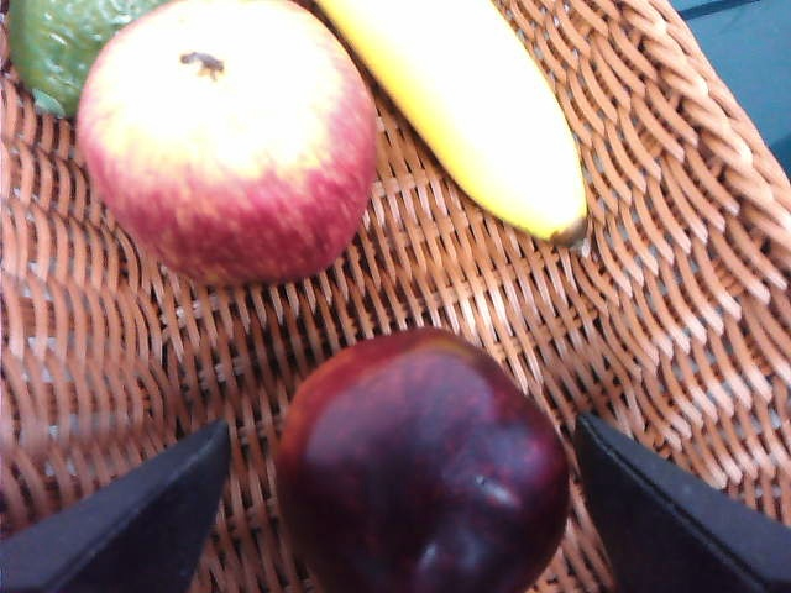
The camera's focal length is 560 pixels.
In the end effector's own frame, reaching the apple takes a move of 3.9 cm left, 6.1 cm up and 2.0 cm forward.
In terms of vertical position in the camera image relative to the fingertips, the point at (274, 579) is further down.
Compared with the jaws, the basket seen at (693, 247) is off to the right.
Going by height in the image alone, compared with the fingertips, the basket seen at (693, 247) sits higher.
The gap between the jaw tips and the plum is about 2.1 cm.
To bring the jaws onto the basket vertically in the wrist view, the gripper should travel 3.2 cm up.
